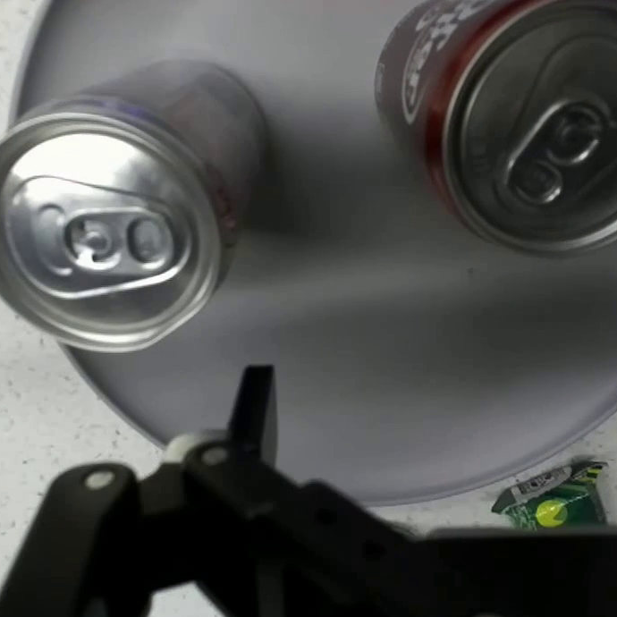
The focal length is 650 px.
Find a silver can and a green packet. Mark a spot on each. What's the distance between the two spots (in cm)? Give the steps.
Silver can: at (98, 237), depth: about 14.0 cm
Green packet: at (555, 501), depth: about 30.3 cm
Difference in the image plane: about 18.6 cm
Depth difference = 30.3 - 14.0 = 16.3 cm
Distance = sqrt(difference in the image plane^2 + depth difference^2) = sqrt(18.6^2 + 16.3^2) = 24.7 cm
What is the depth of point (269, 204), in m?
0.25
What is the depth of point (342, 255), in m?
0.26
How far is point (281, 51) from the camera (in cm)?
22.3
